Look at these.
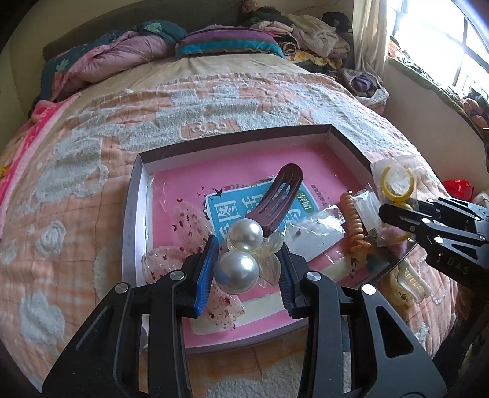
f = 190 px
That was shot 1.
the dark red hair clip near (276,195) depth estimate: 208 mm
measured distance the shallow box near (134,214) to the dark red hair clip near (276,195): 156 mm
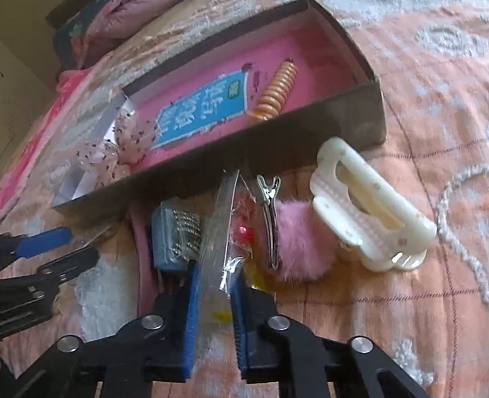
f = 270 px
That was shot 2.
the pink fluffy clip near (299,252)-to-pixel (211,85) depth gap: 170 mm
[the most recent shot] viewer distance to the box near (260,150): 157 mm
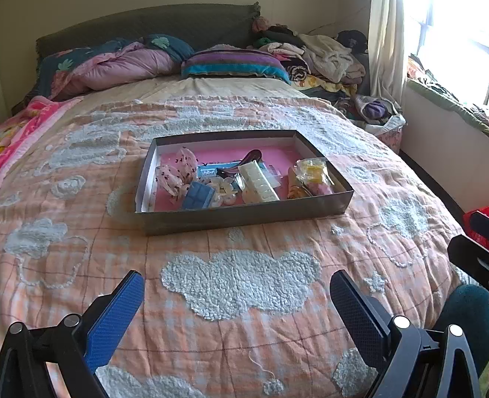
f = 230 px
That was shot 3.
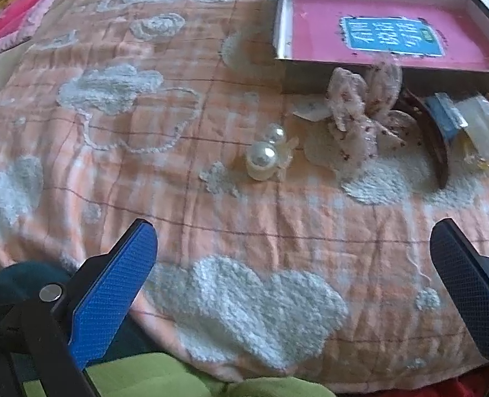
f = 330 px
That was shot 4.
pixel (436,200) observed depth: 246 mm
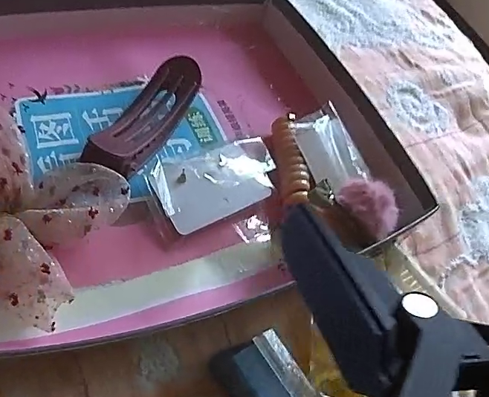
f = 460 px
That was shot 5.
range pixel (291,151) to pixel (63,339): 167 mm
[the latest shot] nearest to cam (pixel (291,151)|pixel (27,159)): pixel (27,159)
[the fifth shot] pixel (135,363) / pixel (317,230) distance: 134 mm
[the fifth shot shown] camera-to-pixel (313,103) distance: 339 mm
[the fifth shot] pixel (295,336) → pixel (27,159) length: 169 mm
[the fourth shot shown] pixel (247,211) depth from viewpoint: 265 mm
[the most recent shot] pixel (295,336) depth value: 245 mm
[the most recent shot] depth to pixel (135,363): 203 mm
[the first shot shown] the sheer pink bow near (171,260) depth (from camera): 133 mm
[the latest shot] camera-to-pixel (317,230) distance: 108 mm
